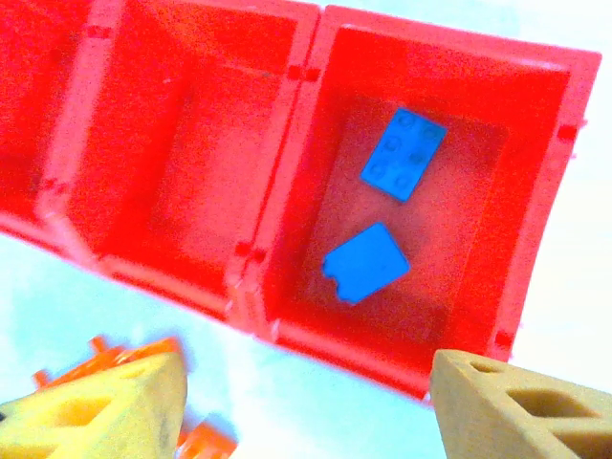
How far from the surface at column 223, row 239 is the surface at column 160, row 399? (Unit: m) -> 0.193
Does the surface at column 333, row 225 or the surface at column 310, row 167 sit farther from the camera? -> surface at column 333, row 225
Work out how far the end bin at column 464, row 191 is from the surface at column 207, row 365. (Unit: m) -> 0.212
Tell me the distance from the viewpoint to the end bin at column 464, row 191. (Unit: m) -> 0.231
What is the Euclidean distance between the surface at column 336, row 426 and the surface at column 548, row 260? (Unit: m) -> 0.169
Less than 0.5 meters from the camera: is that where the surface at column 223, row 239 is? -> Yes.
